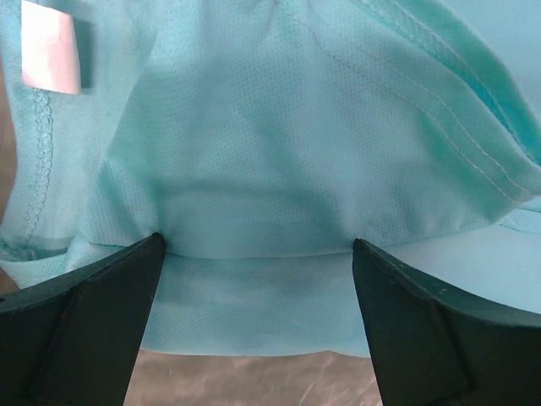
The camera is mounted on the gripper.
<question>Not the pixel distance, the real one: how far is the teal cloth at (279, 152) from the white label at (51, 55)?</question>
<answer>0.087 m</answer>
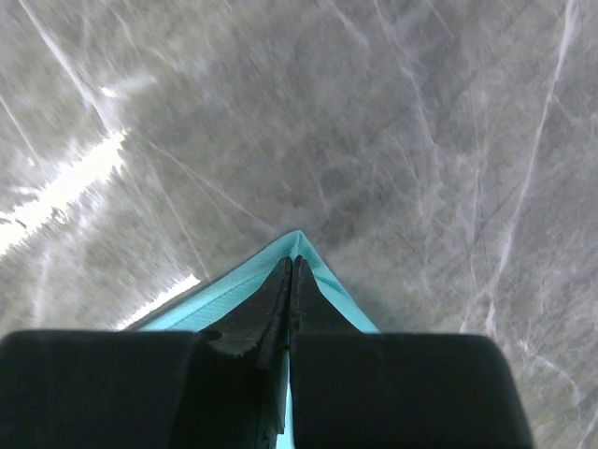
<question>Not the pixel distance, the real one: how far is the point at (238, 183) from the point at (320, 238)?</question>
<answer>0.040 m</answer>
